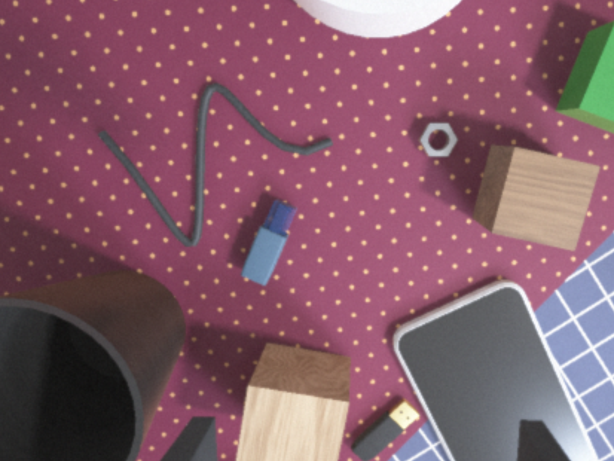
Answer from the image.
As the crow flies, the plug at (268, 243) to the nut at (448, 144) is 4.1 inches.
The block at (295, 417) lies at roughly 9.1 inches from the camera.
The distance from the camera to the cube at (534, 197) is 8.2 inches.
